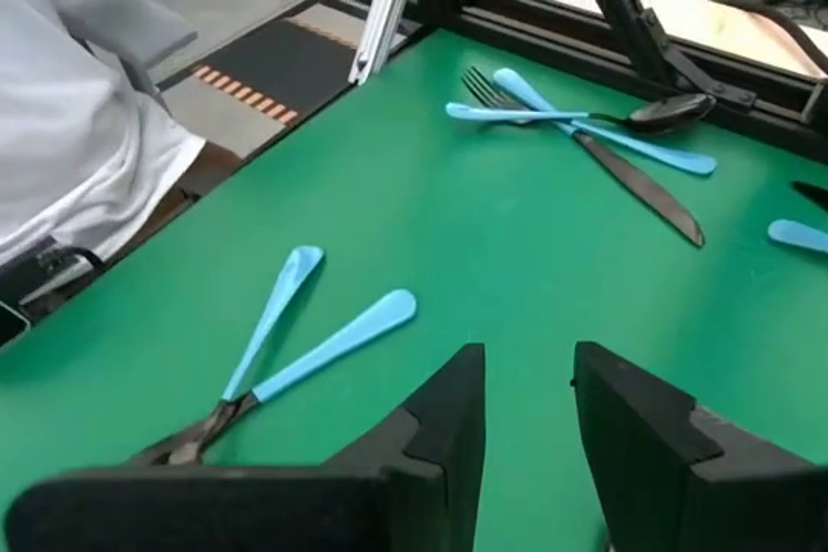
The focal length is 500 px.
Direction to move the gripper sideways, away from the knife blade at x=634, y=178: left.
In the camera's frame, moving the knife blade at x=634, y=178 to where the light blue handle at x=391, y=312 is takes 16.1 centimeters left, 9.1 centimeters down and 6.2 centimeters back.
